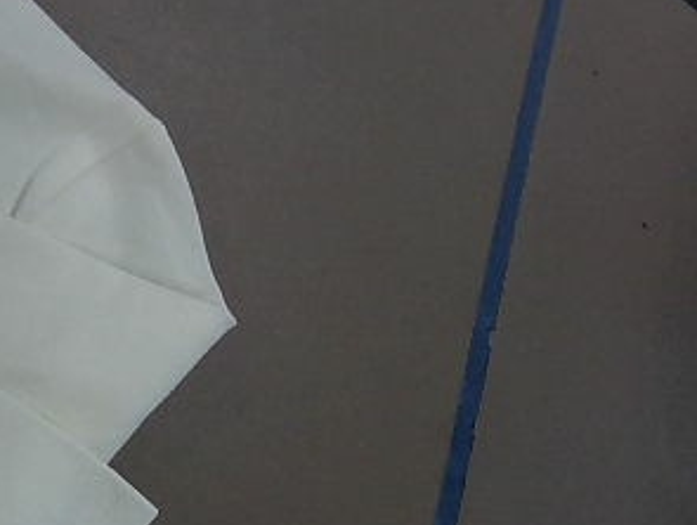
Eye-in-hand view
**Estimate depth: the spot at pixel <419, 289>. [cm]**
41.2 cm

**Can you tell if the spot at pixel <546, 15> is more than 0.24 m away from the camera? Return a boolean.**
true

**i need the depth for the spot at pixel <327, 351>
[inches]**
14.9 in

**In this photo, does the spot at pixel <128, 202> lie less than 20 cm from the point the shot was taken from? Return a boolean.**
false

